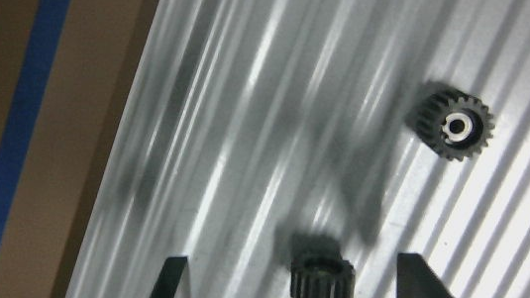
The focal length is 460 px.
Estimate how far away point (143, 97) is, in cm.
15.8
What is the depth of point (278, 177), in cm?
16.2
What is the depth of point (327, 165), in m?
0.160
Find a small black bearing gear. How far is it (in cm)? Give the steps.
Location: (455, 123)
Endpoints: (441, 156), (466, 94)
Size in the image = √((466 − 441)² + (156 − 94)²) = 67 px
Physical size ≈ 2.1 cm
Distance from the camera = focal length × physical size ÷ size in the image = 460 × 2.1 ÷ 67 = 14.4 cm
